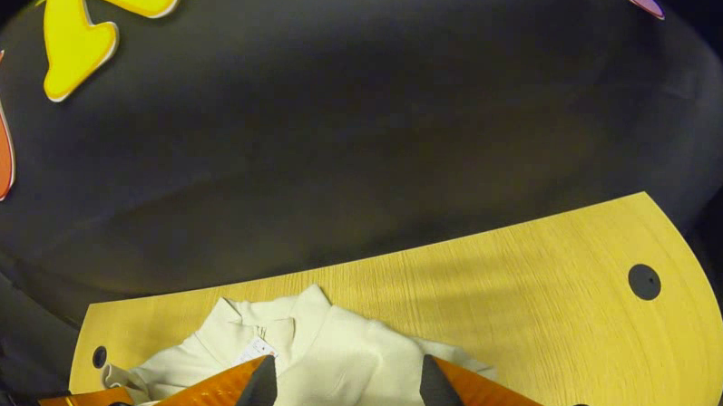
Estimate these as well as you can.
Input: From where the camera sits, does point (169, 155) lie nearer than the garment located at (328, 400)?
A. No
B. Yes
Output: A
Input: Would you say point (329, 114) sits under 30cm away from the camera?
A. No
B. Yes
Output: B
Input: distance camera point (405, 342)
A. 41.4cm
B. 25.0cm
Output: B
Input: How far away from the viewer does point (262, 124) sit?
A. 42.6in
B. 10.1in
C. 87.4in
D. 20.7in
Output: B
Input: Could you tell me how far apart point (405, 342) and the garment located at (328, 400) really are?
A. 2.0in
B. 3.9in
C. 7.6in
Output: B
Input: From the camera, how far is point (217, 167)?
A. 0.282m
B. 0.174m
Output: A
